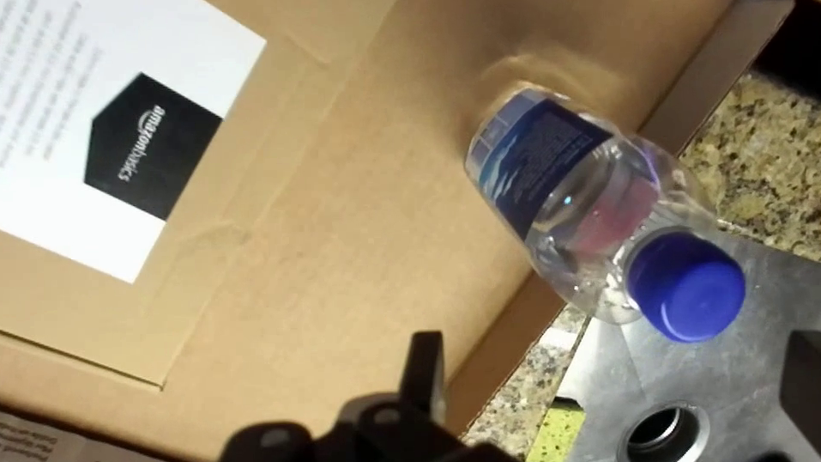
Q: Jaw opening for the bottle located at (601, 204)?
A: 6.7 cm
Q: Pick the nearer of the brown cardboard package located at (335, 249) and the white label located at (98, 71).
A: the white label
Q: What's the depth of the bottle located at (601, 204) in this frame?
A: 22.3 cm
